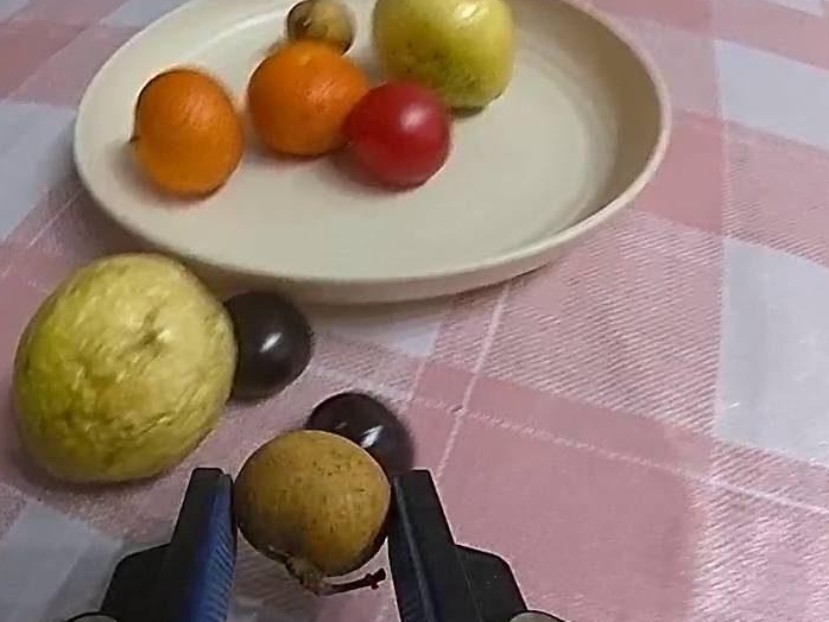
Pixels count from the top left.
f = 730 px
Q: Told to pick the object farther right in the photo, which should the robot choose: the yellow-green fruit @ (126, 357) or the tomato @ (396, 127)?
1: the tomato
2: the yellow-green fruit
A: 1
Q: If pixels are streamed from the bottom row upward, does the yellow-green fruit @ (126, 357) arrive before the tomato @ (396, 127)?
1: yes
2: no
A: 1
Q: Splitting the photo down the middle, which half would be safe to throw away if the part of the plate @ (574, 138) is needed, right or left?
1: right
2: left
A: 2
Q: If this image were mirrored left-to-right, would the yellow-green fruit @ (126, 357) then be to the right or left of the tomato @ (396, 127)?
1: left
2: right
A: 2
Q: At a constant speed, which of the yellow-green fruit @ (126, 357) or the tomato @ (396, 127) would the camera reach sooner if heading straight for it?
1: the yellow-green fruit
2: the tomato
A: 1
